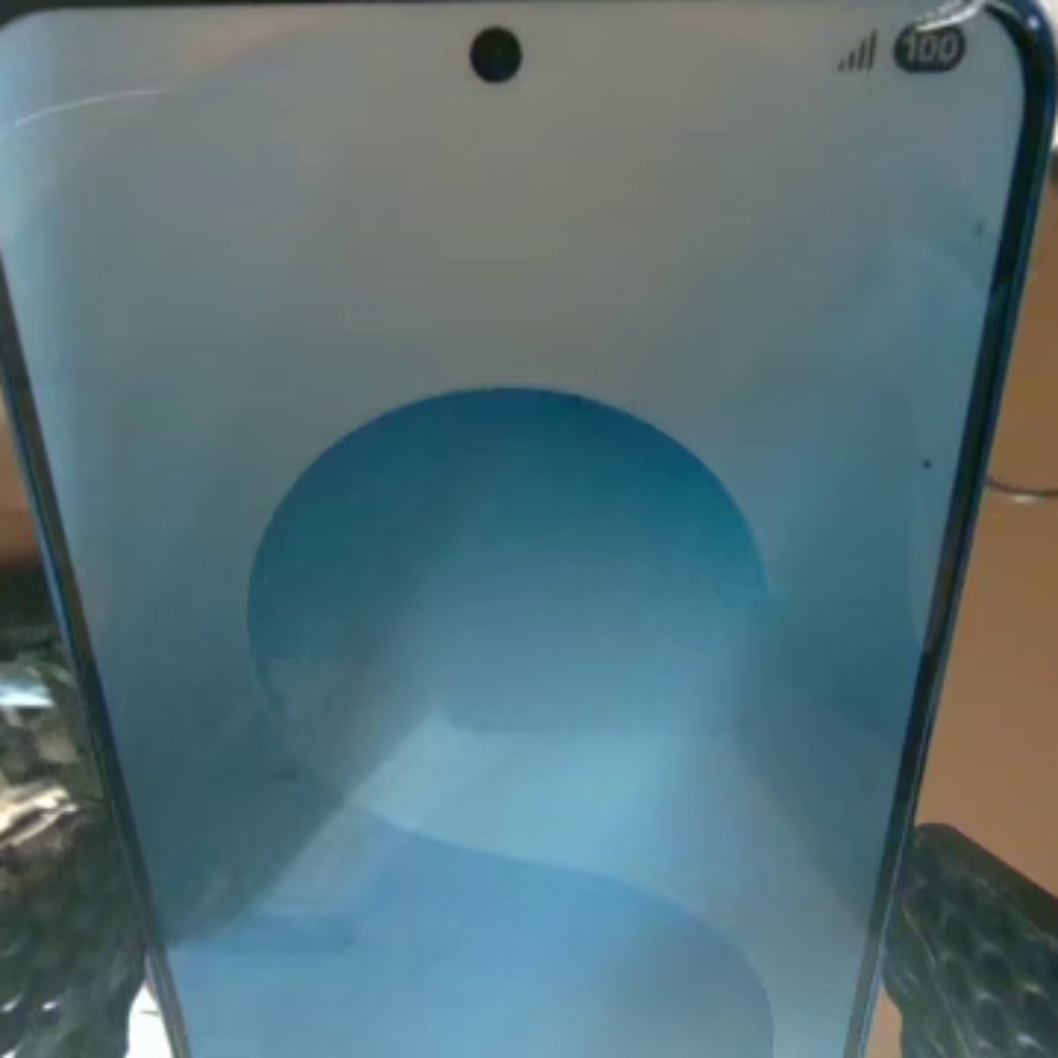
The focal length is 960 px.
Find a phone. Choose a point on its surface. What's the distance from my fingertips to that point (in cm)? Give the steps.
Where the fingertips would meet: at (523, 869), depth ≈ 9.5 cm
Phone: at (504, 295), depth ≈ 6.9 cm
Forward = object depth − fingertip depth = 6.9 − 9.5 = -2.6 cm
Right of the fingertips ≈ -0.1 cm
Down from the fingertips ≈ -5.1 cm
Straight-line distance = √(forward² + right² + down²) = √((-2.6)² + (-0.1)² + (-5.1)²) = 5.7 cm
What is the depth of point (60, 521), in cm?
7.6
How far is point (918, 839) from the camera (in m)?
0.09
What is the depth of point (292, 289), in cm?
6.9
